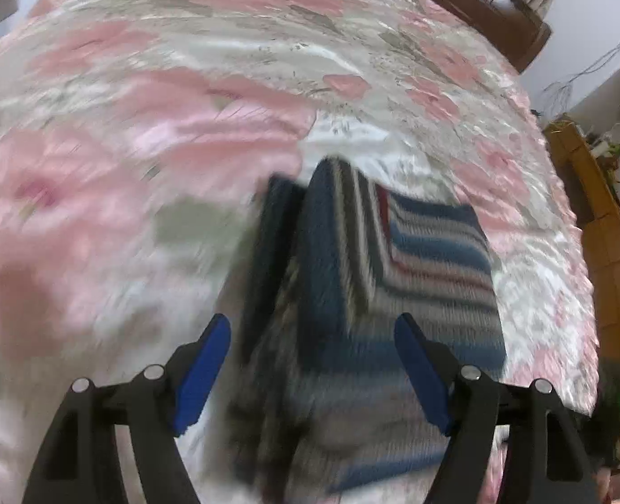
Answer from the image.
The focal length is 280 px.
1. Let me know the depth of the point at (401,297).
approx. 17.9 centimetres
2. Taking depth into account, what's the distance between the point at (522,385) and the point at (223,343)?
approx. 46.6 centimetres
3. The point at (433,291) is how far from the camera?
approx. 19.6 centimetres
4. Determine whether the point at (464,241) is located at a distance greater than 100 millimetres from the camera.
yes
